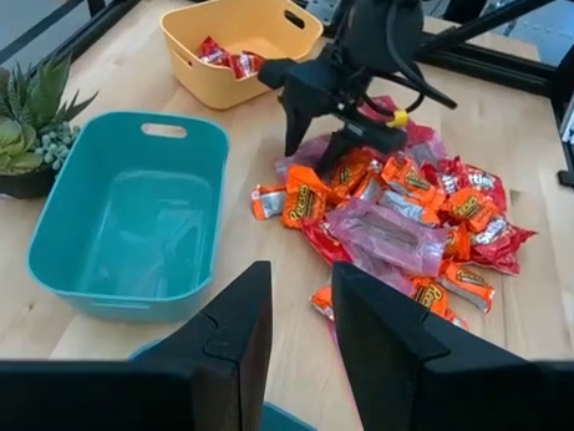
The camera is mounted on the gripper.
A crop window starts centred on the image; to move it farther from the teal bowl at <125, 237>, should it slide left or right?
right

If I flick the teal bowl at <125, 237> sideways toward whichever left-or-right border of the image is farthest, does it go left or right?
right

